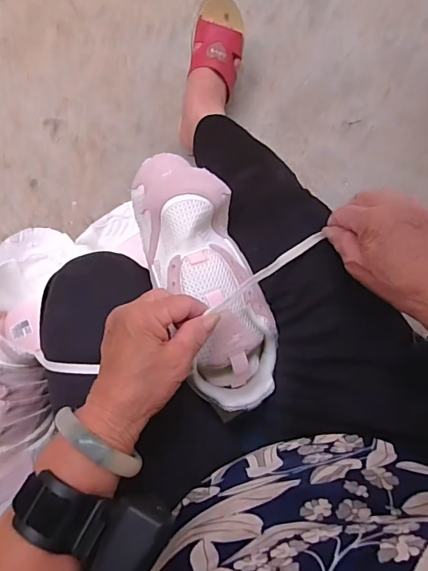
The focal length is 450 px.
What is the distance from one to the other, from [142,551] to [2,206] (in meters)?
0.703

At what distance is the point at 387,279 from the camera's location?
35.0 cm

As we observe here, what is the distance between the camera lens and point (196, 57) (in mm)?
717

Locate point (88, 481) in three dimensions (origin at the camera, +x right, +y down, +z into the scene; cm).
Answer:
(-7.8, 12.1, 27.7)

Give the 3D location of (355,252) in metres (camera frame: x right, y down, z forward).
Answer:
(0.117, -0.027, 0.373)

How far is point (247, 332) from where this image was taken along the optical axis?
0.416 meters

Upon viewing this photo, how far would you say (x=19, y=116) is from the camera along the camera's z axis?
820 millimetres

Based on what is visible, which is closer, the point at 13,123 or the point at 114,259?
the point at 114,259

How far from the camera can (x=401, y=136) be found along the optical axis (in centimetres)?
80.8

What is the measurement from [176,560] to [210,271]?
228 millimetres

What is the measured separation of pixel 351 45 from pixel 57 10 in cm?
55.3

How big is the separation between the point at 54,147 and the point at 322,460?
716mm

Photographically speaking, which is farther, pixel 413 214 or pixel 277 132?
pixel 277 132

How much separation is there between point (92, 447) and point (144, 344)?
0.072 meters

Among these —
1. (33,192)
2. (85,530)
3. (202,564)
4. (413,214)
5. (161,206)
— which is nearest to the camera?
(85,530)

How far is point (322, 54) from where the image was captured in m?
0.831

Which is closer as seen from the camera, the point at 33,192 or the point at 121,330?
the point at 121,330

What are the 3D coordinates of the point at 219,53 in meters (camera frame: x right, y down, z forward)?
(0.009, -0.367, 0.709)

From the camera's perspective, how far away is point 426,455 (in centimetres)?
36.4

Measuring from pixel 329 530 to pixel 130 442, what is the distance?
13.4cm

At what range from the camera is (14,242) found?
2.048ft

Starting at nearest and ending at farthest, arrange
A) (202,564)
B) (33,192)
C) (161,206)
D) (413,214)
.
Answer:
(202,564) < (413,214) < (161,206) < (33,192)

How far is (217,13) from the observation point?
2.392 feet
